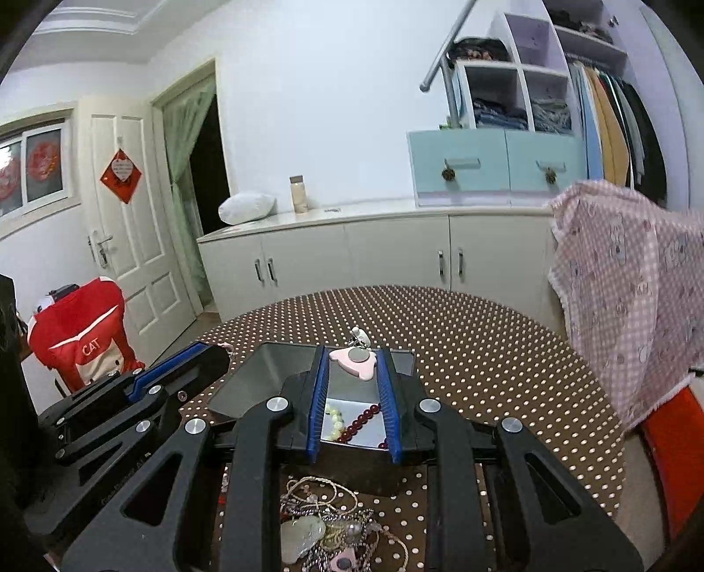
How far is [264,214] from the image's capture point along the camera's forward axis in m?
1.438

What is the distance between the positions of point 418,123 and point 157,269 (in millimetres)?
2032

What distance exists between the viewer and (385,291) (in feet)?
1.540

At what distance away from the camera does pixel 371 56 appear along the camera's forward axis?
3.404ft

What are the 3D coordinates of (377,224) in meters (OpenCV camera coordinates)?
(0.094, -0.223, 0.943)

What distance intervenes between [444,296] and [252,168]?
58.84 inches

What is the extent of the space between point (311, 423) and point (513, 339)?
298mm

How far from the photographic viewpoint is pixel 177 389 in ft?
0.327

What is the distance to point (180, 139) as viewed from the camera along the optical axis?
1.649 m

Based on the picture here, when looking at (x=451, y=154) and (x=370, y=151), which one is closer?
(x=451, y=154)

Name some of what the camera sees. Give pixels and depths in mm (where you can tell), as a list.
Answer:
- pale stone pendant (302, 535)
- flat pink pendant (354, 363): 121 mm

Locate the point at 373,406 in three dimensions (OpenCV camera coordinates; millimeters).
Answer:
(20, 109, 231)

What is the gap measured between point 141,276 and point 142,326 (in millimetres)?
358

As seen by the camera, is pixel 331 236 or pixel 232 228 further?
pixel 232 228

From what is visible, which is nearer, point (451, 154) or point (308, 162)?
point (451, 154)

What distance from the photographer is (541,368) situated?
228 mm

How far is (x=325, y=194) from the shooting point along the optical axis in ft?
4.680

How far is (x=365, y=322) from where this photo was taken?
1.273 feet
